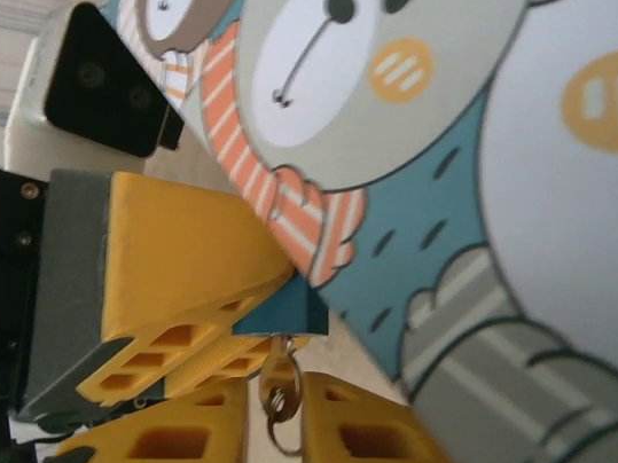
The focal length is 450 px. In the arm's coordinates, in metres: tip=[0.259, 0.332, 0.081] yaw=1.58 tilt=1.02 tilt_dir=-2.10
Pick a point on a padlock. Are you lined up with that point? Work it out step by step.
Padlock: pixel (297, 306)
Going straight down, the gripper lands at: (276, 396)
Gap right in the image: about 0.005 m
Gap up in the image: about 0.019 m
Image right, in the arm's axes = (cos(yaw), sin(yaw)) = (cos(1.58), sin(1.58)) = (-0.009, 1.000)
Image up, in the arm's axes = (-sin(yaw), cos(yaw)) = (-1.000, -0.009)
Move = gap right * image right + gap up * image up = 0.005 * (-0.009, 1.000) + 0.019 * (-1.000, -0.009) = (-0.019, 0.005) m
Target = tip + move = (0.259, 0.332) + (-0.019, 0.005) = (0.240, 0.337) m
Distance to move = sqrt((-0.019)^2 + 0.005^2) = 0.01965 m
Lined up (within 0.02 m)? 0.01965 < 0.02, so yes
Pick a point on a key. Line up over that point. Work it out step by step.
Key: pixel (279, 391)
Going straight down, the gripper lands at: (276, 396)
Gap right in the image: about 0.004 m
Gap up in the image: about 0.002 m
Image right, in the arm's axes = (cos(yaw), sin(yaw)) = (cos(1.58), sin(1.58)) = (-0.009, 1.000)
Image up, in the arm's axes = (-sin(yaw), cos(yaw)) = (-1.000, -0.009)
Move = gap right * image right + gap up * image up = 0.004 * (-0.009, 1.000) + 0.002 * (-1.000, -0.009) = (-0.002, 0.004) m
Target = tip + move = (0.259, 0.332) + (-0.002, 0.004) = (0.257, 0.336) m
Distance to move = sqrt((-0.002)^2 + 0.004^2) = 0.004 m
Lined up before moving (within 0.02 m)? 0.004 < 0.02, so yes
